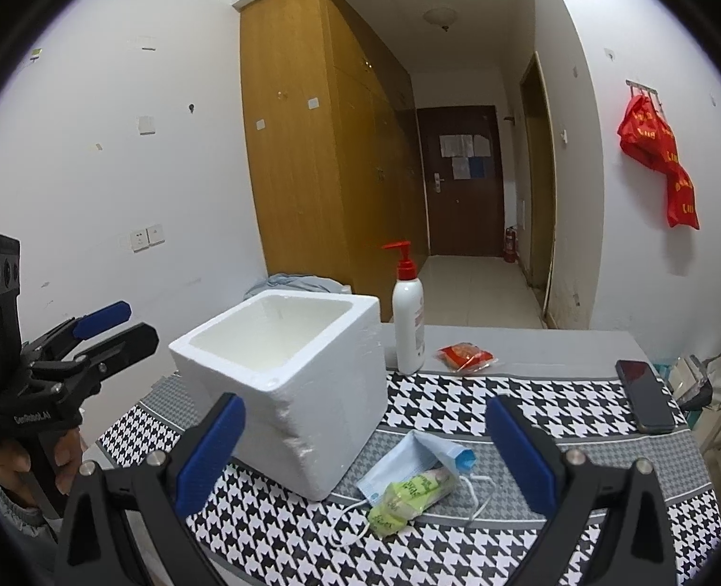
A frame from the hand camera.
Query: Depth reading at the spot at pixel column 578, row 304? (Unit: centimetres) No need to be exact.
Result: 124 cm
Query: Between the spot at pixel column 520, row 297 and the spot at pixel column 578, row 304, what's the distance? (Unit: centimetres) No need to be exact.
Result: 116 cm
Query: Straight-line distance, the spot at pixel column 157, row 297 to the spot at pixel column 247, row 332? (Unit: centimetres) No need to be exact.
Result: 103 cm
Query: What's the distance to the spot at pixel column 539, row 164 from the camera position? (Unit: centimetres) No need to be exact.
Result: 205 cm
Query: Taking the spot at pixel column 247, row 332 as the reference, how far behind it is the spot at pixel column 461, row 229 in depth? (Unit: centimetres) No need to be exact.
Result: 328 cm
